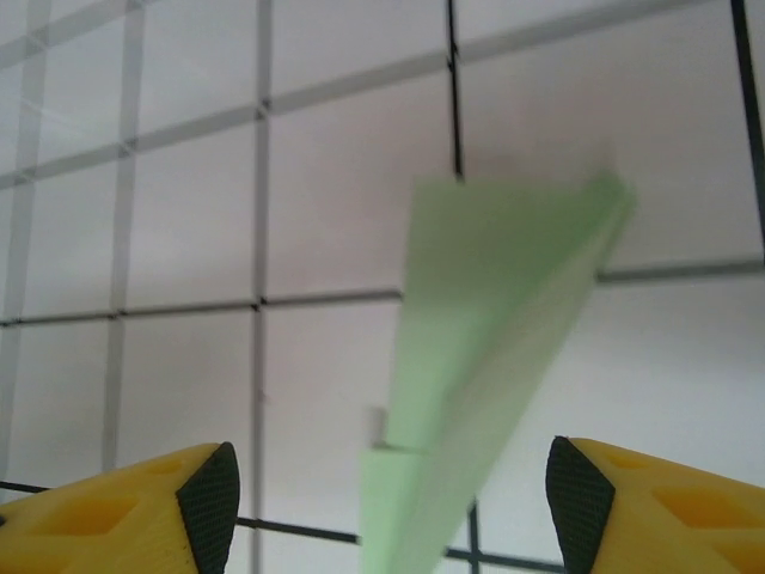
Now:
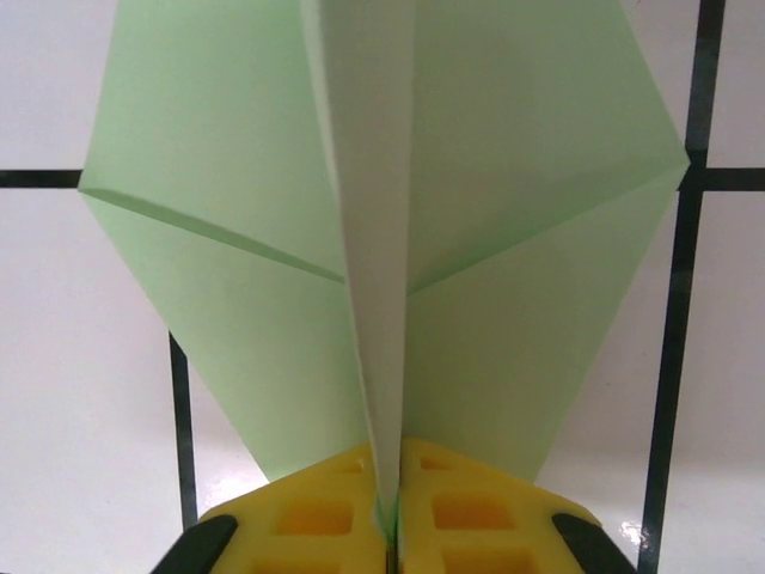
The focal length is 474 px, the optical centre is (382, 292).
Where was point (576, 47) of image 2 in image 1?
[684, 206]
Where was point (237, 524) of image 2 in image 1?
on the gripper
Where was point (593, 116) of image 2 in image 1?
[700, 237]
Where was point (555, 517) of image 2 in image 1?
on the gripper
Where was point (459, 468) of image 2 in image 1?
on the gripper
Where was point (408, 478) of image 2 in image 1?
on the gripper
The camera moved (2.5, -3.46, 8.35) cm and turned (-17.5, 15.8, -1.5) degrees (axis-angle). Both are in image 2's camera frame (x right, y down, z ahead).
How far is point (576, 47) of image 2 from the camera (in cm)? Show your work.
Match in image 1: (684, 206)
Lens distortion: small
With the camera's turn undone = (684, 206) rotated by (17.5, -15.8, 1.5) degrees = (547, 71)
Disparity in x = 547 - 576 = -29 px
Pixels from centre = 547 - 382 = 165 px
Depth = (focal length * move right - pixels from centre * move ahead) / disparity = (474 * 2.5 - 165 * 8.35) / (-29) = (1185 - 1377.75) / (-29) = -192.75 / (-29) = 6.6 cm
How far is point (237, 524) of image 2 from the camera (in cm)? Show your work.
Match in image 1: it moves with the camera, so can't triangulate
Depth by eye: about 6.2 cm
